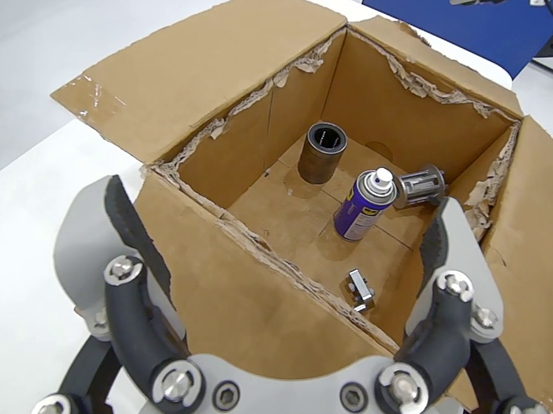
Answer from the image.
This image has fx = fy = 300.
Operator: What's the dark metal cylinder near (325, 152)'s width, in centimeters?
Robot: 4.9 cm
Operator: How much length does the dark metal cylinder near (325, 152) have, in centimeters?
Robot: 8.5 cm
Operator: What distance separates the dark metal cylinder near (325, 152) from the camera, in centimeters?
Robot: 35.8 cm
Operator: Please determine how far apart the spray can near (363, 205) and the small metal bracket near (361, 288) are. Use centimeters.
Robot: 9.1 cm
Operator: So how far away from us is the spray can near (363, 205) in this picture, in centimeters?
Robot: 31.4 cm
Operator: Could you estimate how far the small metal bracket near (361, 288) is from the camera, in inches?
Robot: 12.8 in
